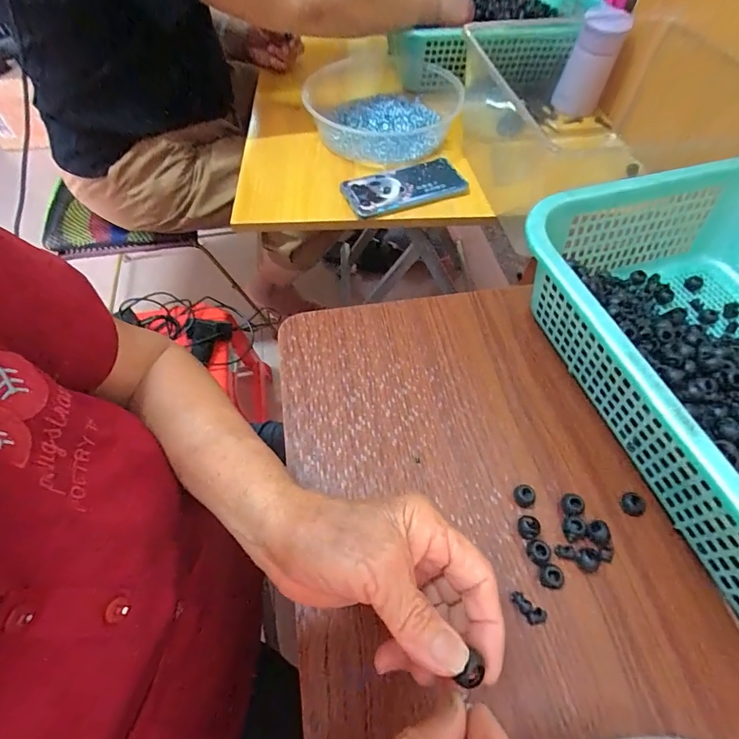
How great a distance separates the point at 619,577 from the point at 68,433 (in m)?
0.360

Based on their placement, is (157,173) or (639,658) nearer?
(639,658)

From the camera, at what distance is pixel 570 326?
13.47 inches

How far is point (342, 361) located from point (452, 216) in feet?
0.999

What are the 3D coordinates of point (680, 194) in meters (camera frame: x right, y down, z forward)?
(0.306, -0.172, 0.401)

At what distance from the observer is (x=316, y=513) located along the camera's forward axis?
0.200 m

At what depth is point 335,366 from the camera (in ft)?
1.244

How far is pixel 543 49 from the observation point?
29.29 inches

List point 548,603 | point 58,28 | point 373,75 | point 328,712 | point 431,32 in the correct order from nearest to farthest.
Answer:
point 328,712
point 548,603
point 58,28
point 431,32
point 373,75

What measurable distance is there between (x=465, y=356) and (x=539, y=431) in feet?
0.303

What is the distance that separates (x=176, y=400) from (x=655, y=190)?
457 mm

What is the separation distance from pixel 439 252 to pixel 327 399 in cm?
53.8

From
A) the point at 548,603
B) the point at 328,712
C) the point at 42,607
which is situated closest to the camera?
the point at 42,607

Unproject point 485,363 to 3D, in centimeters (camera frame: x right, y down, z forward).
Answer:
(10.8, -0.6, 38.0)

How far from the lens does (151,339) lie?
1.013 feet

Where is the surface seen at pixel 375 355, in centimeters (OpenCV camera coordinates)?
(0.6, -1.3, 38.4)

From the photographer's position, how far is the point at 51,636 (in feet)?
0.625

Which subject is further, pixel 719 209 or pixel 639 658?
pixel 719 209

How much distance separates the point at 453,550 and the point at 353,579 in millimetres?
51

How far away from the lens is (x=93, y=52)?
23.02 inches

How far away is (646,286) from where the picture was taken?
16.78 inches

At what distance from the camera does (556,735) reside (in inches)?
9.28

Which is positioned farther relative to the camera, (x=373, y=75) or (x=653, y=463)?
(x=373, y=75)
